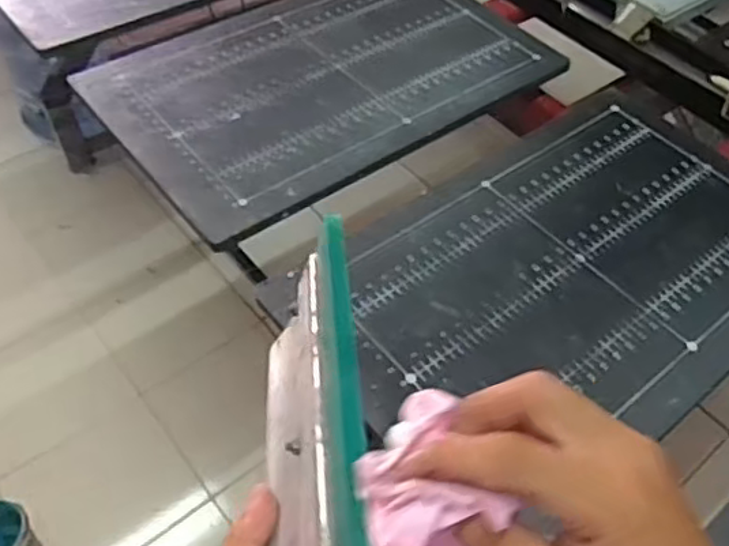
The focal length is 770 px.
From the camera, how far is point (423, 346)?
0.78m

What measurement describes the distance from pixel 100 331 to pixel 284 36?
0.88 m

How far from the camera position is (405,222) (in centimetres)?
87.9

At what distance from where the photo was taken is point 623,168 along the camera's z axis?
36.48 inches

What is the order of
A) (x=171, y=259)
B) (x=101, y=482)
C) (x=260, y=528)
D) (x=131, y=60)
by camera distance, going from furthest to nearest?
1. (x=171, y=259)
2. (x=101, y=482)
3. (x=131, y=60)
4. (x=260, y=528)

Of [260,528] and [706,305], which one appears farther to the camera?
[706,305]

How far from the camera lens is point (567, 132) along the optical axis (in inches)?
38.96

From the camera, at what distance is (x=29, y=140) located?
2115mm

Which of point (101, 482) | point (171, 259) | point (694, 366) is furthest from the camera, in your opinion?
point (171, 259)

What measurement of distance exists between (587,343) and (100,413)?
3.828 feet

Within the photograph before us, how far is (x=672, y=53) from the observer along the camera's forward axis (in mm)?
1066

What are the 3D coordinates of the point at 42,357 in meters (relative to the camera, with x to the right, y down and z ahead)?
(-0.652, 0.170, 1.709)

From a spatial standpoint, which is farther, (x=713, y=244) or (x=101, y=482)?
(x=101, y=482)

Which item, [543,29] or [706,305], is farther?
[543,29]

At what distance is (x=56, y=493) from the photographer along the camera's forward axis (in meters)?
1.56

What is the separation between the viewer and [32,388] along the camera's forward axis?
5.473 feet

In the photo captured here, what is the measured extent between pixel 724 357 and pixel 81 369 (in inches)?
52.49

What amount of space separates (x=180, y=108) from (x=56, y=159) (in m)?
1.16

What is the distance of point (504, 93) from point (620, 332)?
0.44 meters

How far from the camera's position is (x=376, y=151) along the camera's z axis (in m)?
0.99

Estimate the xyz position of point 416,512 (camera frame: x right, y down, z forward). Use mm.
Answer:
(19, 81, 267)

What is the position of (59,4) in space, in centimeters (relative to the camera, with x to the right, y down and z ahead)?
(-44.4, -39.7, 118.5)

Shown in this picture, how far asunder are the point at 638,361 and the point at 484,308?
0.547 ft
